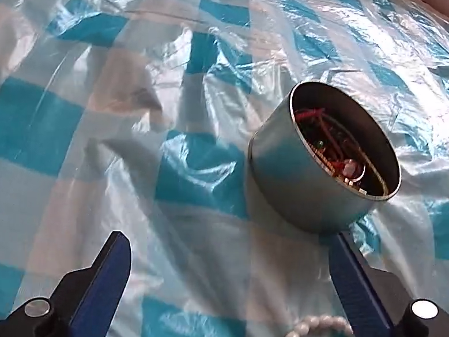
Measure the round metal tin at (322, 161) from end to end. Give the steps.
Actual size ≈ 8.7 cm
Edge pixels: (281, 103), (361, 217)
Apparent size = √((361 - 281)² + (217 - 103)²) = 139 px
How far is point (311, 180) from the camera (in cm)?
19.8
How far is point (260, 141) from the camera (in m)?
0.233
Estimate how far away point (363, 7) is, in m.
0.576
